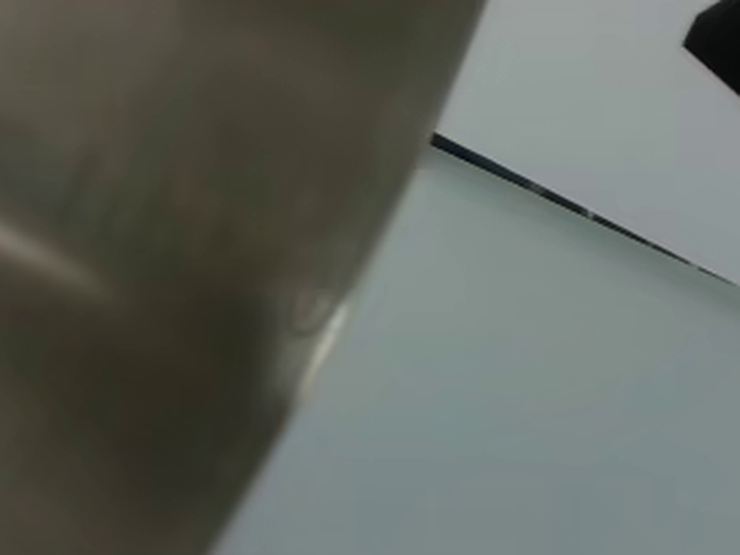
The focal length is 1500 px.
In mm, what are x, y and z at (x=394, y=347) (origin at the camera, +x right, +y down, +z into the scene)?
(12, 32, 699)

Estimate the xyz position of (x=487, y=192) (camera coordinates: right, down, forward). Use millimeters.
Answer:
(66, -48, 842)

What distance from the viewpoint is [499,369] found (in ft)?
2.335

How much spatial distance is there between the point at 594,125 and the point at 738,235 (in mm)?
100

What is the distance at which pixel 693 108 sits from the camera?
80.2 cm

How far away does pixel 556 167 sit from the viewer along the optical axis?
84.9 centimetres

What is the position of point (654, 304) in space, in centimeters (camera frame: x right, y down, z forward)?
(15.2, 1.5, 80.1)

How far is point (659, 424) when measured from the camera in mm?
713

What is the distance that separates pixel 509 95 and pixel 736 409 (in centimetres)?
22.0

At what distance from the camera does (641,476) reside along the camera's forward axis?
67.6 cm

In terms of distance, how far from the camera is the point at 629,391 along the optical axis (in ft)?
2.391

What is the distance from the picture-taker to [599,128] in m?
0.828

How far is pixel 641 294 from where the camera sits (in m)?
0.806

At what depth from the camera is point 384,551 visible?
1.930 feet
